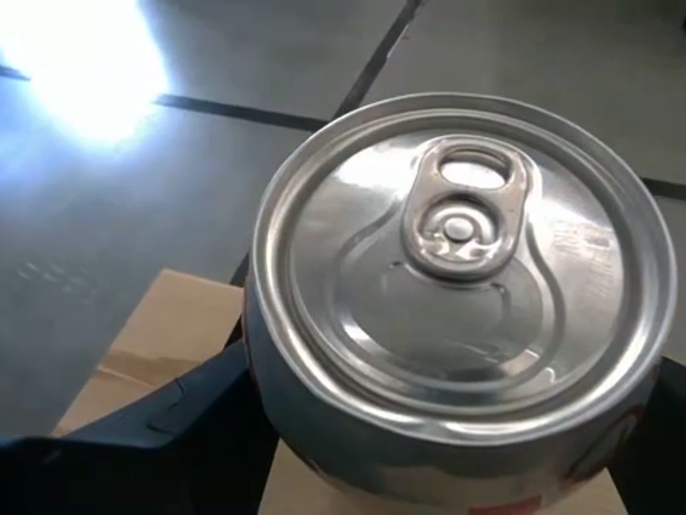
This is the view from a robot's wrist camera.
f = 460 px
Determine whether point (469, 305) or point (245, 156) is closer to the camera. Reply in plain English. Of point (245, 156) and point (469, 305), the one nearer the lens is point (469, 305).
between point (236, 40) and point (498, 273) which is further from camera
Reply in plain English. Ranking point (236, 40) and point (498, 273) by depth, the farther comes out as point (236, 40).
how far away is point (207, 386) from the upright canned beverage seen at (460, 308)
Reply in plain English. In the real scene, the upright canned beverage seen at (460, 308) and point (207, 386) are separated by 0.041 m, point to point.
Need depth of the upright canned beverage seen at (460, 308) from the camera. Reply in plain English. The camera depth at the upright canned beverage seen at (460, 308) is 0.070 m.
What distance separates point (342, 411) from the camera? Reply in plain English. Point (342, 411) lies at roughly 0.066 m from the camera.
